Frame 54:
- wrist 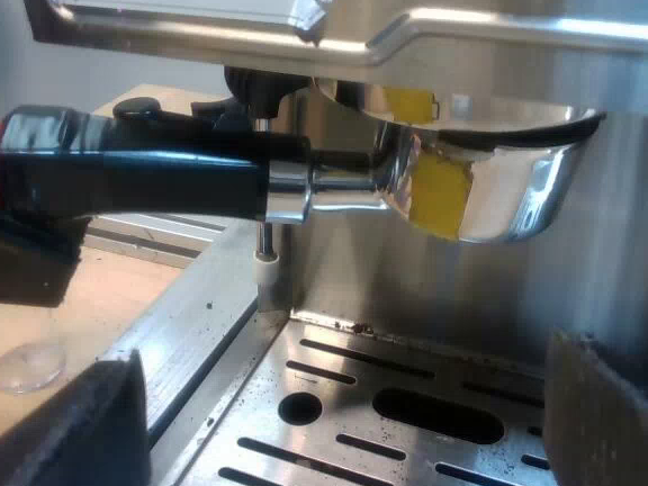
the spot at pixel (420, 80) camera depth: 5.8 inches.
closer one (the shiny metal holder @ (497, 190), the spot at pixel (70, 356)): The shiny metal holder @ (497, 190).
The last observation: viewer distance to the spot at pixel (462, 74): 5.7 inches.
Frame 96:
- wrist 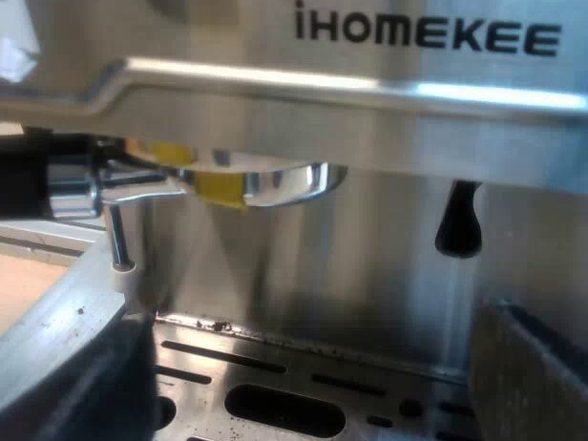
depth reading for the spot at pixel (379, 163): 4.3 inches.
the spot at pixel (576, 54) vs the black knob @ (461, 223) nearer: The spot at pixel (576, 54).
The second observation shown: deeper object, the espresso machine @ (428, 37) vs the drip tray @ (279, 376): The drip tray.
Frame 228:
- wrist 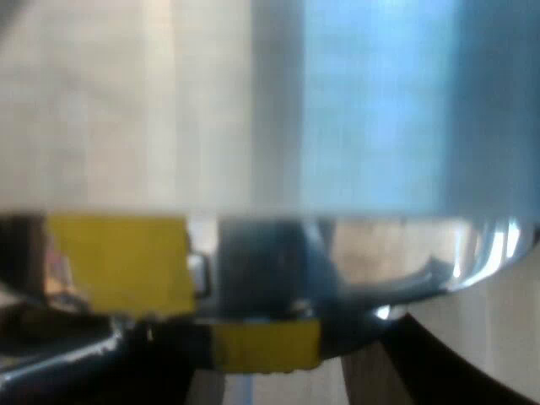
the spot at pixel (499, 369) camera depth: 12.8 inches.
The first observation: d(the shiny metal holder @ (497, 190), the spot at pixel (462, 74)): 2.6 inches.
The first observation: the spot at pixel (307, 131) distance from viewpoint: 11.7 inches.
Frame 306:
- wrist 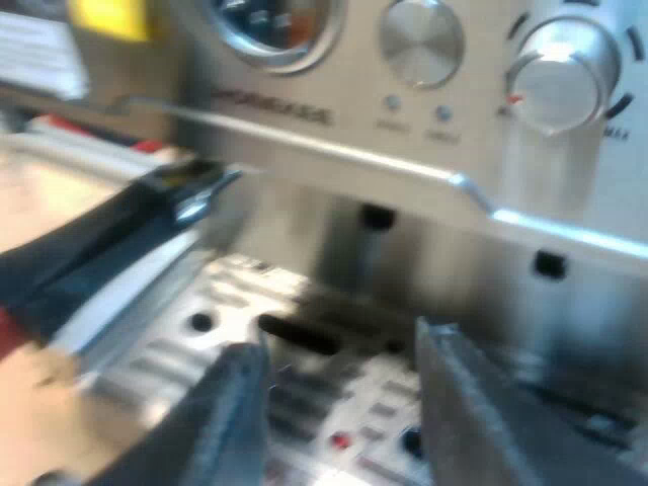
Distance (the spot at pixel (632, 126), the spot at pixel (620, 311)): 7.7 inches.
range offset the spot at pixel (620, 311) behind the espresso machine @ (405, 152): 5.6 inches.
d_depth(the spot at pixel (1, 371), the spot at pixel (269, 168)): 6.6 inches.
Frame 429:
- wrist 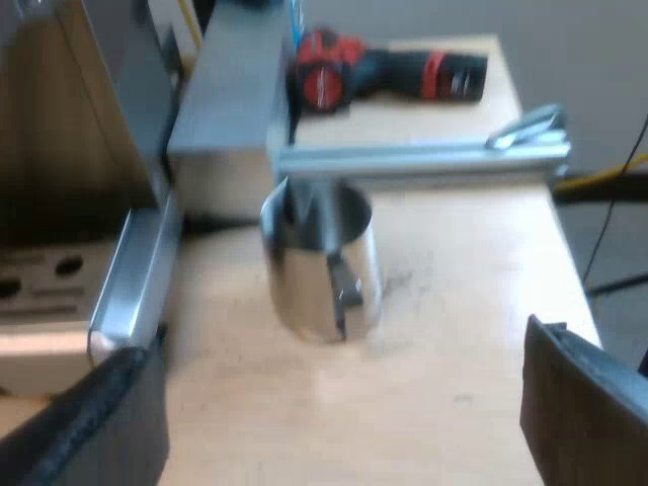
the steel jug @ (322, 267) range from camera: 14.5 inches.
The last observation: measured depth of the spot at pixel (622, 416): 3.1 inches.
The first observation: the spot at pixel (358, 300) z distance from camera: 13.2 inches.
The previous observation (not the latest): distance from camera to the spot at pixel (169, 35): 7.0 inches.
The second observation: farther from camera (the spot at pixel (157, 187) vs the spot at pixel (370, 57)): The spot at pixel (157, 187).
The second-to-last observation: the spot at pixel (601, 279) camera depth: 12.0 inches.
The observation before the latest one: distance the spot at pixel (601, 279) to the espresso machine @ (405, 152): 7.1 inches.
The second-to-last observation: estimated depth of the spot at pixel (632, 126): 5.5 inches.
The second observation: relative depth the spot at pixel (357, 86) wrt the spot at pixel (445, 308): -6.5 inches.
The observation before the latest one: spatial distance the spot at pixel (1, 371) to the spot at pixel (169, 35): 10.5 inches.
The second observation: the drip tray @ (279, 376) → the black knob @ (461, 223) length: 6.0 inches.
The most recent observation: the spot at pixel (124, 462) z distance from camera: 3.3 inches.
